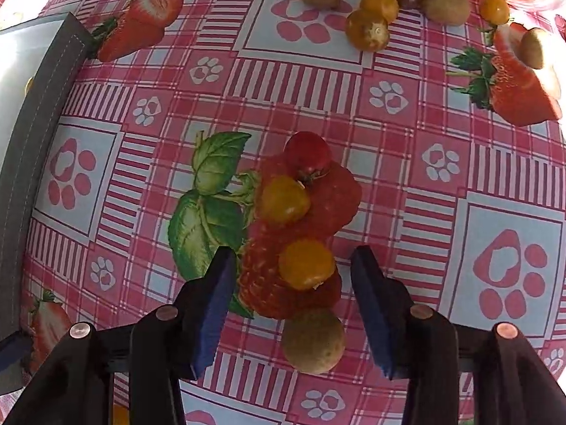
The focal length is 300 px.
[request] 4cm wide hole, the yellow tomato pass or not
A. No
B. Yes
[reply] B
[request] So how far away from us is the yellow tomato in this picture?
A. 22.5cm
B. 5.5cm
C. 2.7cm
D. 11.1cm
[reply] D
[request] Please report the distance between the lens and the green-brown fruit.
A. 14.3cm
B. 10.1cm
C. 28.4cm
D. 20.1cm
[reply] B
